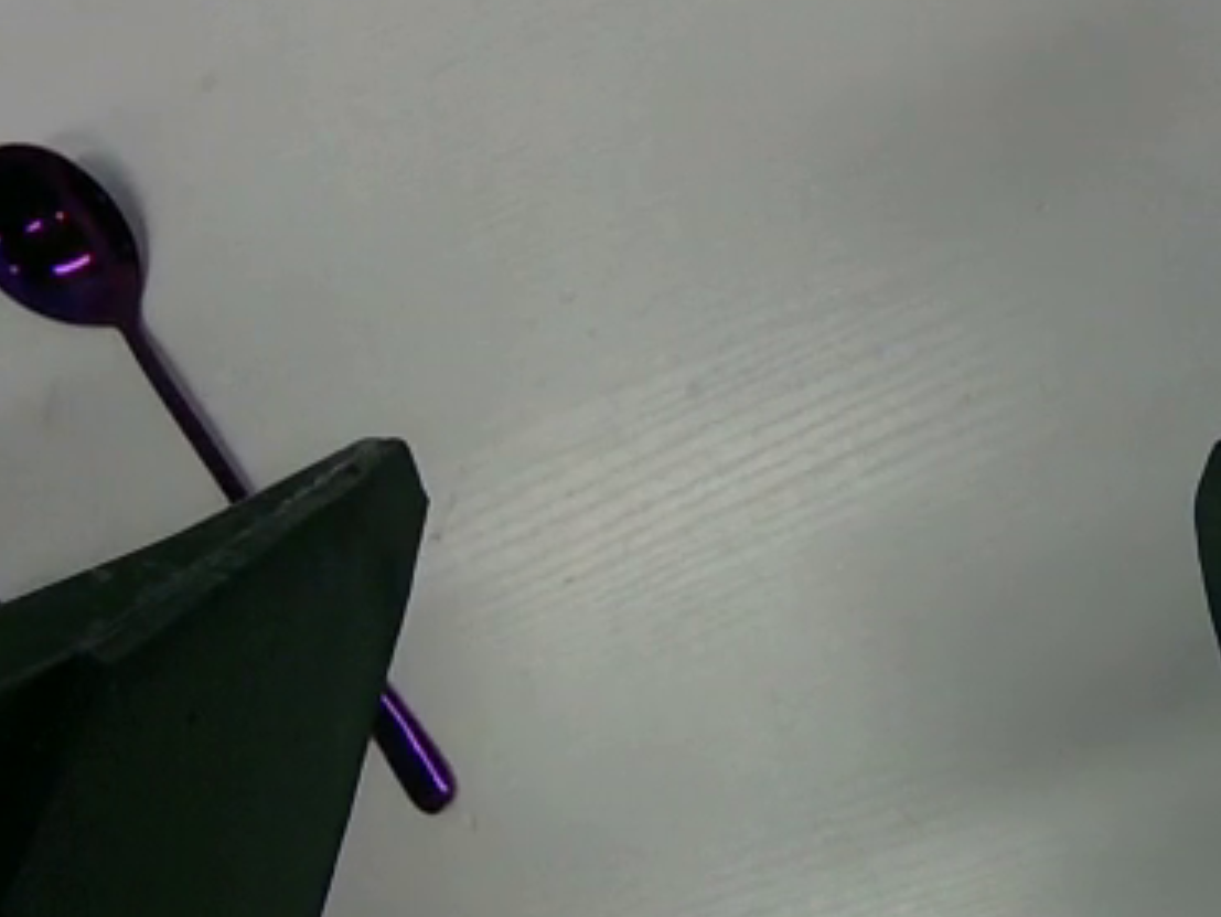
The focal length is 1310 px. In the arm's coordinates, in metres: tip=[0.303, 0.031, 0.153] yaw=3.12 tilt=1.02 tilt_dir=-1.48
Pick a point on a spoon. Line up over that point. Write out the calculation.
Spoon: pixel (34, 216)
Where the gripper would land: (934, 480)
Offset right in the image ~ -0.228 m
Offset up in the image ~ 0.068 m
Image right, in the arm's axes = (cos(yaw), sin(yaw)) = (cos(3.12), sin(3.12)) = (-1.000, 0.022)
Image up, in the arm's axes = (-sin(yaw), cos(yaw)) = (-0.022, -1.000)
Move = offset right * image right + offset up * image up = -0.228 * (-1.000, 0.022) + 0.068 * (-0.022, -1.000) = (0.227, -0.073) m
Target = tip + move = (0.303, 0.031) + (0.227, -0.073) = (0.530, -0.042) m
Length of the move = sqrt(0.227**2 + (-0.073)**2) = 0.238 m
Lined up to begin with (within 0.02 m)? 0.238 >= 0.02, so no
